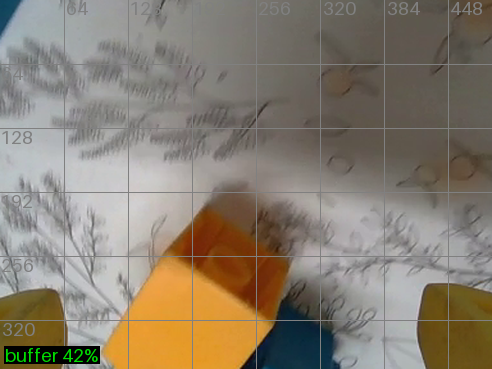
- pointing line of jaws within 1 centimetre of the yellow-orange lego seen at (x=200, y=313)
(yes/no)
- no
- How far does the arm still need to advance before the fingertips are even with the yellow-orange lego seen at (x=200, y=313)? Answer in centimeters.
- The yellow-orange lego seen at (x=200, y=313): 2.1 centimetres.
